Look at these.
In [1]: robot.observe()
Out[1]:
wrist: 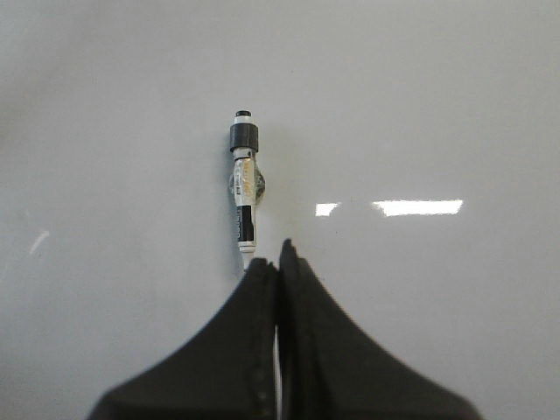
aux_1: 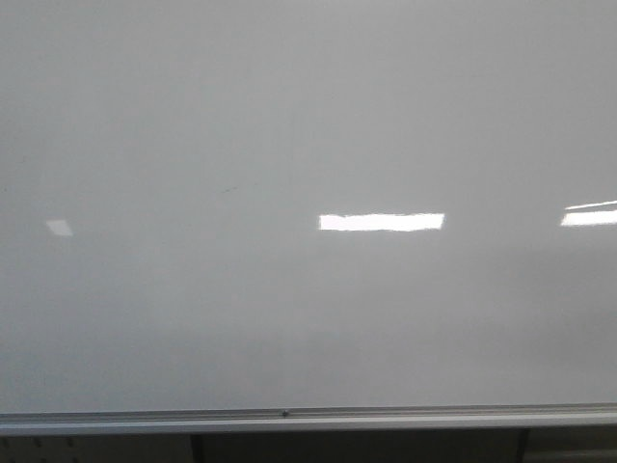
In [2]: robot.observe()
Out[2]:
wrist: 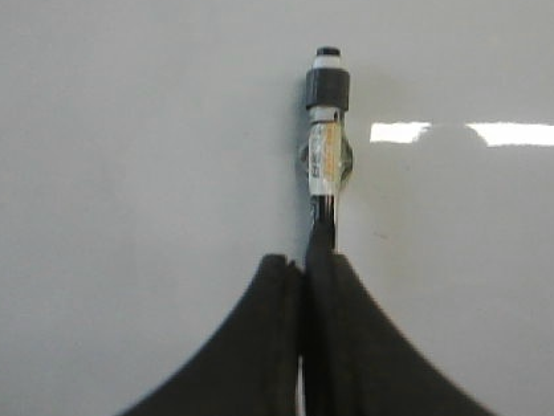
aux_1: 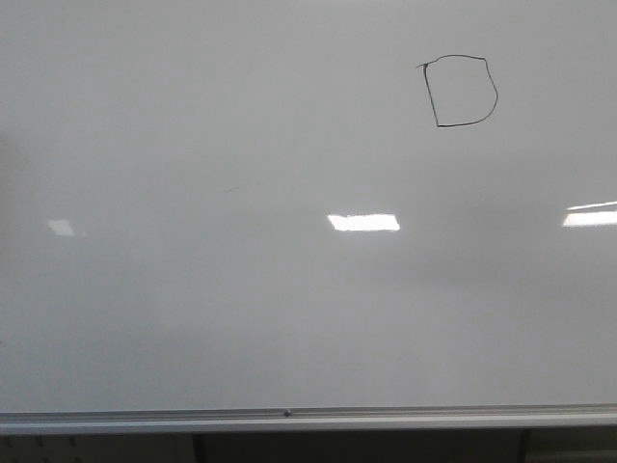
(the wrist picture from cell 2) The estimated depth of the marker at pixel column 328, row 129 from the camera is 339mm.
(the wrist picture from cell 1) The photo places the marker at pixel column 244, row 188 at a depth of 347mm.
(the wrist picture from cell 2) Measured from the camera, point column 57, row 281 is 379mm away.
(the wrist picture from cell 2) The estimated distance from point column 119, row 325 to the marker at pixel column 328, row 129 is 161mm.
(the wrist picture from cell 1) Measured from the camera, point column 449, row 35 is 392mm away.
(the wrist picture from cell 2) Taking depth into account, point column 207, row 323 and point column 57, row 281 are 88mm apart.
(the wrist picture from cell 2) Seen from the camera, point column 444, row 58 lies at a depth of 359mm.
